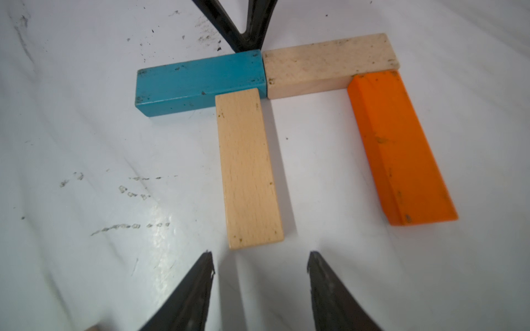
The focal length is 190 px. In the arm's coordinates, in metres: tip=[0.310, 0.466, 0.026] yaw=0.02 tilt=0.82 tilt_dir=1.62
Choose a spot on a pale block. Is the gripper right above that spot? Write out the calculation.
Pale block: pixel (248, 169)
Spot straight below the gripper: (260, 262)
Gap right in the picture ≈ -0.006 m
Gap up in the picture ≈ 0.046 m
Picture right, in the arm's axes = (cos(yaw), sin(yaw)) = (cos(0.02), sin(0.02)) = (1.000, 0.020)
Picture up, in the arm's axes = (-sin(yaw), cos(yaw)) = (-0.020, 1.000)
Move = gap right × picture right + gap up × picture up = -0.006 × (1.000, 0.020) + 0.046 × (-0.020, 1.000) = (-0.007, 0.046) m
Goal = tip + move = (0.310, 0.466) + (-0.007, 0.046) = (0.303, 0.512) m
Distance to move = √((-0.007)² + 0.046²) = 0.047 m
Lined up (within 0.02 m)? 0.047 ≥ 0.02, so no
